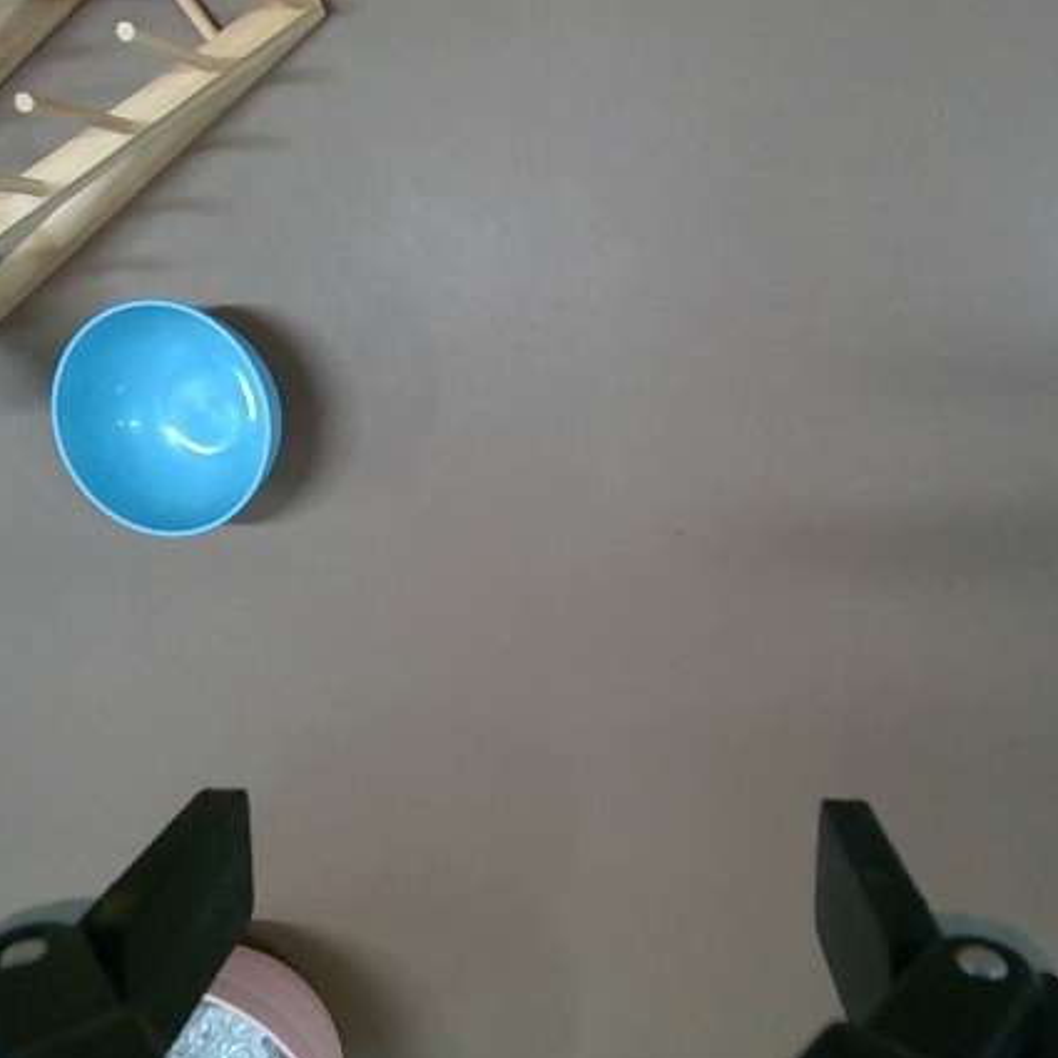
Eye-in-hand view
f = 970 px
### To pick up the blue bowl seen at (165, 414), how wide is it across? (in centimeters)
about 13.2 cm

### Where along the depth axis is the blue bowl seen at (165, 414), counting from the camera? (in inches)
about 23.0 in

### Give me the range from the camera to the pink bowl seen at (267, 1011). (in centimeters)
about 58.1 cm

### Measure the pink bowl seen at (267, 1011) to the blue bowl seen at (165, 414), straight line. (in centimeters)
about 36.8 cm

